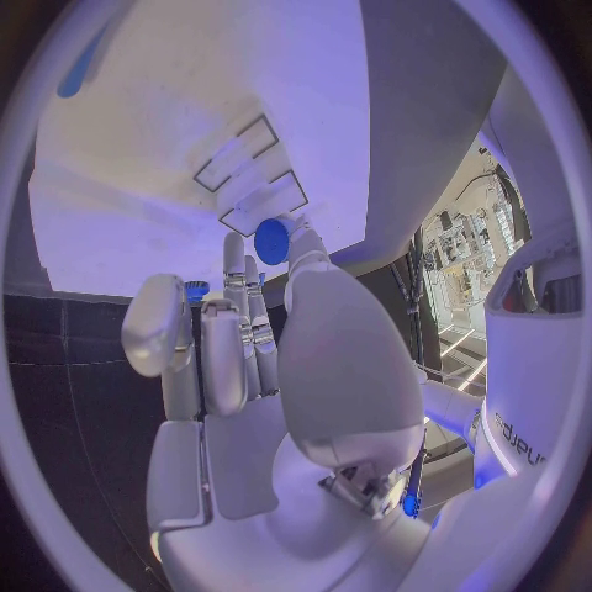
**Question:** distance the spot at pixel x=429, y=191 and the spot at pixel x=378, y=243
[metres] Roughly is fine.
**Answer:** Best guess: 0.16 m.

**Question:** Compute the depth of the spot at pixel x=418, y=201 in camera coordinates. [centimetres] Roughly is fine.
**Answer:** Looks like 20 cm.

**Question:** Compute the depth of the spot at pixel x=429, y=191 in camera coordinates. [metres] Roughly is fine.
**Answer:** Roughly 0.18 m from the viewpoint.

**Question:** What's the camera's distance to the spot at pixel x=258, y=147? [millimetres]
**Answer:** Depth: 82 mm.

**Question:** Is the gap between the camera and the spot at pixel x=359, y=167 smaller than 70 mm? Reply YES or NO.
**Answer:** NO.

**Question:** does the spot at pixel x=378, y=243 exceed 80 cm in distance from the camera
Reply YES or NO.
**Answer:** NO.

